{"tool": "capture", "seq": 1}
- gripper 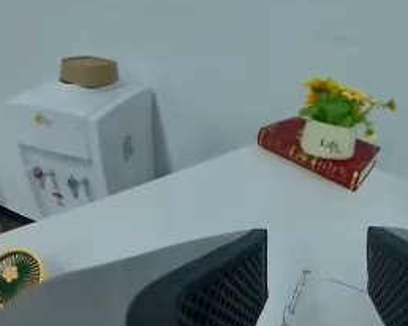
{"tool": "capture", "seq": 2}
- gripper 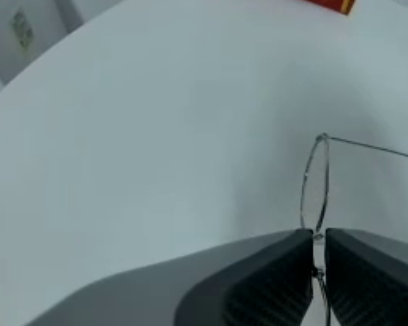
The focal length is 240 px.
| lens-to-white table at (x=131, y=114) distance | 219 mm |
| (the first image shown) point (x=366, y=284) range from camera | 271 mm |
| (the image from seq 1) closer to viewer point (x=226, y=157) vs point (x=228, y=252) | point (x=228, y=252) |
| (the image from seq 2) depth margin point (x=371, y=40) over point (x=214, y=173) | 44 mm |
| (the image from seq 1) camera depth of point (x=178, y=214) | 427 mm |
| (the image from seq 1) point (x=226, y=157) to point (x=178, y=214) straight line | 204 mm |
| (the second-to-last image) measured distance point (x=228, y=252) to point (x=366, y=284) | 306 mm |
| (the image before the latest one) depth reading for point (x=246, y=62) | 671 mm |
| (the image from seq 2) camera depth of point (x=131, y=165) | 196 mm |
